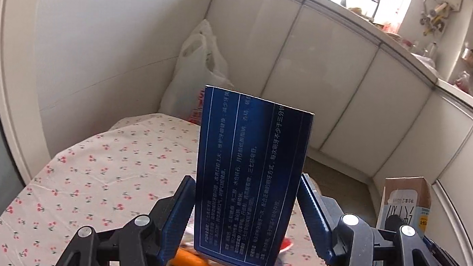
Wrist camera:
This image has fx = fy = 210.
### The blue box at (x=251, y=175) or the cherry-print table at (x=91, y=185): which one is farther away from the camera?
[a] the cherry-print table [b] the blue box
[a] the cherry-print table

